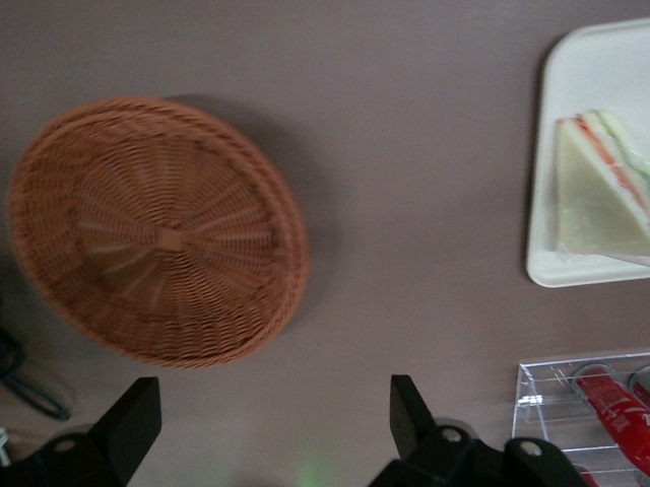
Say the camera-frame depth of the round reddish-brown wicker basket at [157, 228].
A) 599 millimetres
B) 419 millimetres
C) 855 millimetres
B
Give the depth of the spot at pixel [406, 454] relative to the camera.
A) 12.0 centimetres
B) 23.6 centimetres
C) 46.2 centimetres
A
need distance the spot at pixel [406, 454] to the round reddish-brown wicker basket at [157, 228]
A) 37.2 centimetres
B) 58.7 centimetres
A
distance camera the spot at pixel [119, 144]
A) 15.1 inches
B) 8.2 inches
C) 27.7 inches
A
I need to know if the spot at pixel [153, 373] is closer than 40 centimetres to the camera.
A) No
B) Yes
A
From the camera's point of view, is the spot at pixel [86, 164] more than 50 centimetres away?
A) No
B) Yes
A
